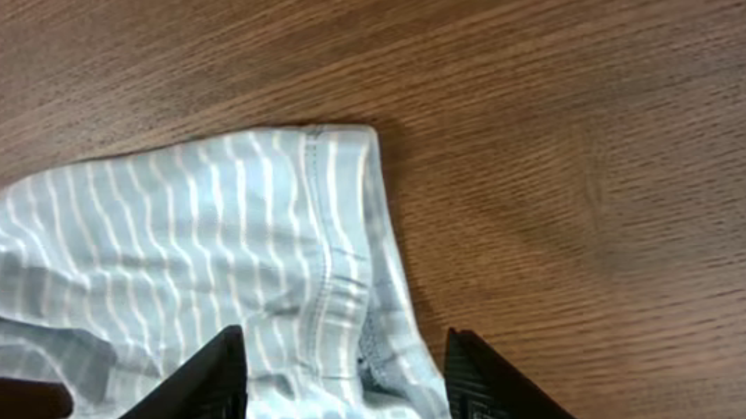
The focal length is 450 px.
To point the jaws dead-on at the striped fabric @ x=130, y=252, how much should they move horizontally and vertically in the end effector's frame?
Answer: 9.5 centimeters left, 3.4 centimeters down
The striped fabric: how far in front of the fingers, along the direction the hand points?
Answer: ~8.7 centimeters
